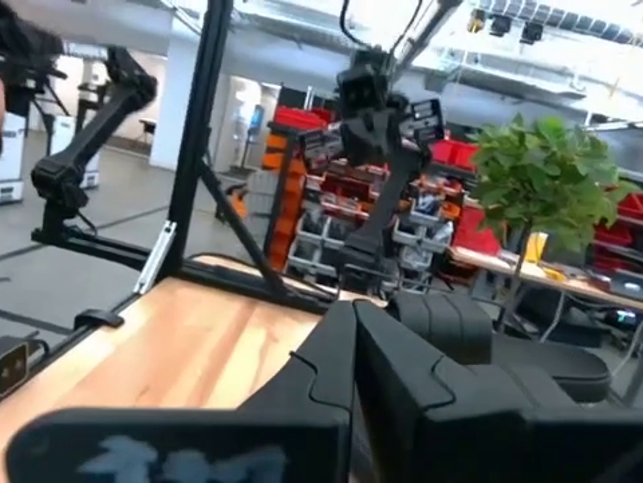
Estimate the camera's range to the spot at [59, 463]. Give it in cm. Close to 3.5 cm.
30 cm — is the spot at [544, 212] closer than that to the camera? No.
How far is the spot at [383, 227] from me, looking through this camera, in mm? 841 mm, roughly.
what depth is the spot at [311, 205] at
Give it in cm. Close to 245.1 cm.
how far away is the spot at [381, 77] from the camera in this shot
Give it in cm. Close to 55.5 cm.
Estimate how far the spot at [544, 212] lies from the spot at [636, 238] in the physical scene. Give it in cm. 387.5 cm or so.
